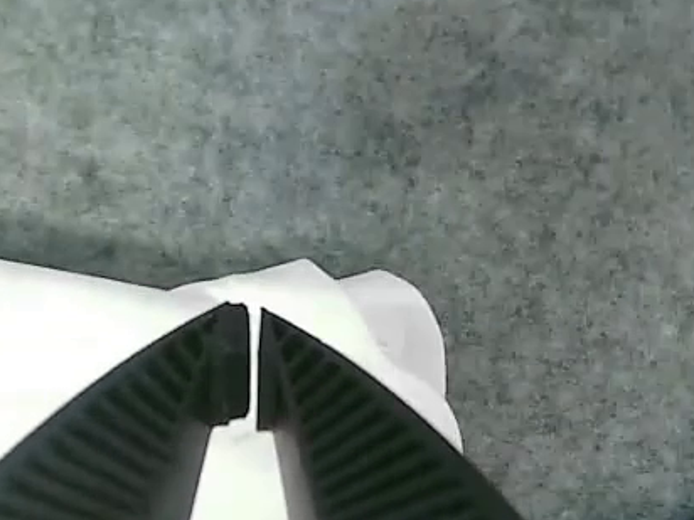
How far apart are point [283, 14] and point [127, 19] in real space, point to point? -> 32 mm
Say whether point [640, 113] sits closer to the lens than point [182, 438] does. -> No
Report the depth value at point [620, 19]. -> 167 mm
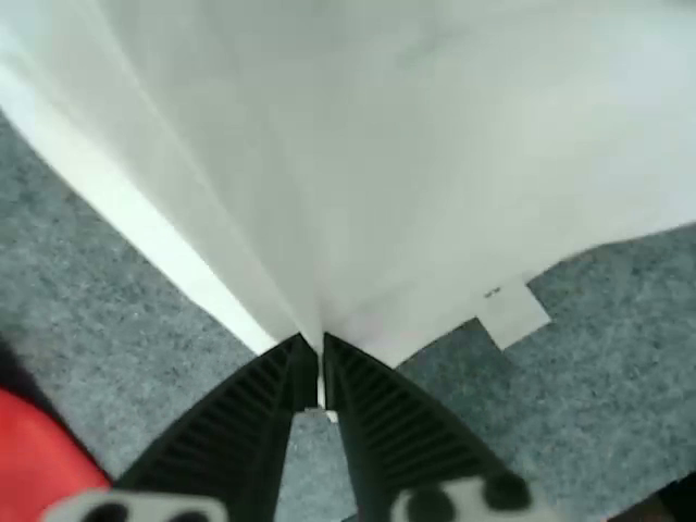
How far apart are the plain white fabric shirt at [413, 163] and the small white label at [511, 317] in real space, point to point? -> 73 mm
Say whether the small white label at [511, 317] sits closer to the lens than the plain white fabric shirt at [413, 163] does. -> No
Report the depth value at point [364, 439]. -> 93 mm
